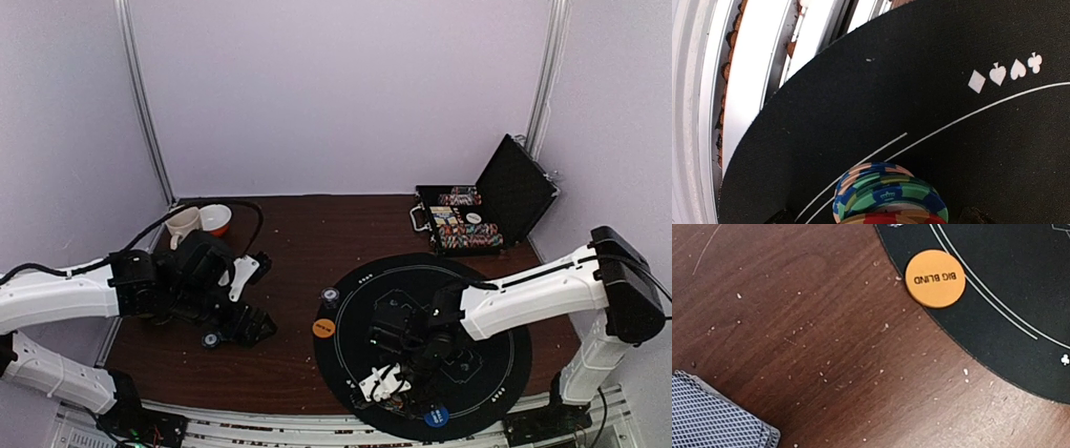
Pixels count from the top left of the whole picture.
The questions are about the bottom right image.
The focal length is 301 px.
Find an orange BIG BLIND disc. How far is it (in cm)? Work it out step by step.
Location: (935, 278)
Edges: (913, 257), (956, 300)
Size in pixels = √((956 - 913)² + (300 - 257)²) = 61 px
True size ≈ 4.9 cm
Distance = focal length · true size / size in pixels = 301 · 4.9 / 61 = 24.2 cm
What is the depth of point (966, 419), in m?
0.223
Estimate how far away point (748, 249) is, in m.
0.227
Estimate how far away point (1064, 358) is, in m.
0.242
